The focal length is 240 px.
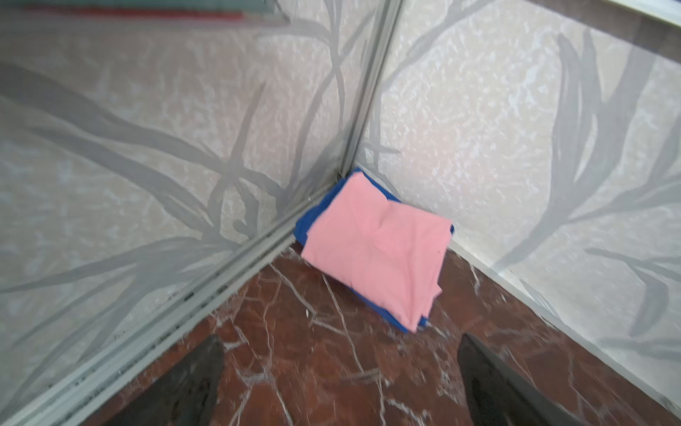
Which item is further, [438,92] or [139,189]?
[438,92]

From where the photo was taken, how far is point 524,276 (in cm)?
47.2

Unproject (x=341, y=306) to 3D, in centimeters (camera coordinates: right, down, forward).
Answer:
(0.4, 13.7, 37.2)

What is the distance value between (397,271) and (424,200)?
209 mm

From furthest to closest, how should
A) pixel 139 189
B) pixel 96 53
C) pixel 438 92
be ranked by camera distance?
pixel 438 92 > pixel 139 189 > pixel 96 53

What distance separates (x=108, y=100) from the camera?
19.0 centimetres

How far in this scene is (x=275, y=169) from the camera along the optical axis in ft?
1.339

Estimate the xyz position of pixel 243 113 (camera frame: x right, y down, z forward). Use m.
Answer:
(-0.119, -0.114, 0.296)

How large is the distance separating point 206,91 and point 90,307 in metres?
0.271

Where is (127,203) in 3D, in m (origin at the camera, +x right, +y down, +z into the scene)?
(-0.218, -0.009, 0.245)

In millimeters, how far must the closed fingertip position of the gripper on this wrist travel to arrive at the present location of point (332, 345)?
271

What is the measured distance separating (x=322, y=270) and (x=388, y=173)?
0.282m

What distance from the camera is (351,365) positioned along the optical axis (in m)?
0.325

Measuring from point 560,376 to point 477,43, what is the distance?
500 mm

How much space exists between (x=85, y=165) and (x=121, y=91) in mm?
67

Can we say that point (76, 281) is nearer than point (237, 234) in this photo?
Yes

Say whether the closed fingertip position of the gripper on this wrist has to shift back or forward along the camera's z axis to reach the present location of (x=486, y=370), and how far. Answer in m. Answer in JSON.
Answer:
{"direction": "back", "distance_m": 0.019}

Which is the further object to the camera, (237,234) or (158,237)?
(237,234)

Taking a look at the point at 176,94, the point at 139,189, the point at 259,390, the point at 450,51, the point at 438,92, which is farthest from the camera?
the point at 438,92

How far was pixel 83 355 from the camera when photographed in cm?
30.3

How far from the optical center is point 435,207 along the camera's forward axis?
524 mm

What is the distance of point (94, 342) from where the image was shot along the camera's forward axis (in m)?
0.307

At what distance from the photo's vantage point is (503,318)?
0.420m

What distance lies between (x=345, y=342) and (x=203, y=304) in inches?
8.29

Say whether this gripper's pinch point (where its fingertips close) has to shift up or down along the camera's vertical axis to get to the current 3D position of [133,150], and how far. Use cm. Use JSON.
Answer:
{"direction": "up", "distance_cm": 10.5}

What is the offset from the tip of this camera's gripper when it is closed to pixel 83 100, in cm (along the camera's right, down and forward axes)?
(-19.1, -12.9, 8.4)

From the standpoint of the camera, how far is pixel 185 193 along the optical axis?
0.964 ft
